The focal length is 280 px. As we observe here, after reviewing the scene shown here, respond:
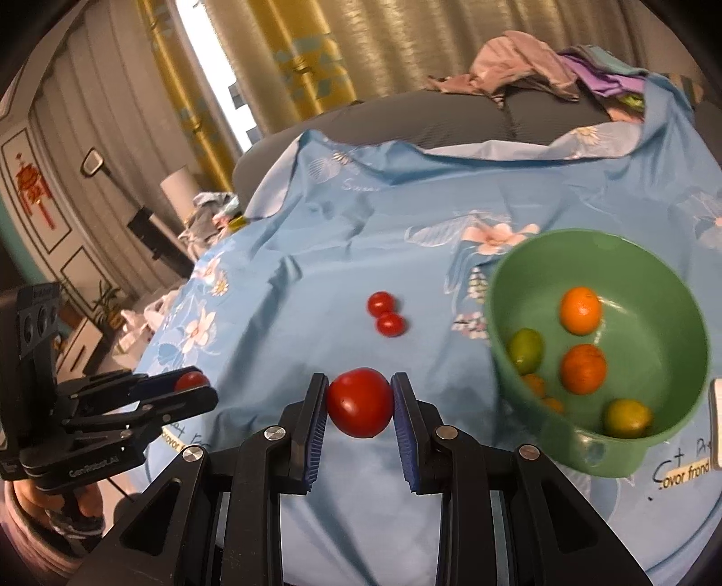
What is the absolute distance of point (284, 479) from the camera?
0.06 metres

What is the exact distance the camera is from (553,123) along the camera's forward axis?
0.39 m

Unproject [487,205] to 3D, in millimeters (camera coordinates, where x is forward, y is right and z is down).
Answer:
(392, 206, -167)

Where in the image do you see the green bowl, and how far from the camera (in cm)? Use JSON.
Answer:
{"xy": [510, 270], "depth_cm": 20.8}

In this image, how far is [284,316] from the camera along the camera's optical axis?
1.216ft

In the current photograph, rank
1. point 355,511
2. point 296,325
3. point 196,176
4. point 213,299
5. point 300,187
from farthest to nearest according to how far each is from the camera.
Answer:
point 196,176
point 300,187
point 213,299
point 296,325
point 355,511

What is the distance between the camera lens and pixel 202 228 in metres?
0.73

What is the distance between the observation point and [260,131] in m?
0.88

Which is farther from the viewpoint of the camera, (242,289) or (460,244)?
(242,289)

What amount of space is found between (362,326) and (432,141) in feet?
1.53

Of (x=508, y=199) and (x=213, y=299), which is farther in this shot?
(x=213, y=299)

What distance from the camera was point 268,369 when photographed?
0.31m

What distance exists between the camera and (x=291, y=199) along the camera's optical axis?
642mm

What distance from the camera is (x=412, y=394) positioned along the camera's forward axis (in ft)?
0.33

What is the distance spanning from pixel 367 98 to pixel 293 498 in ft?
3.81

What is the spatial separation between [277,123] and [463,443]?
3.891 ft

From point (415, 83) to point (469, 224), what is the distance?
2.755 feet

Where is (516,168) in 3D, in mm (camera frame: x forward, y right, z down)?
(463, 332, -298)
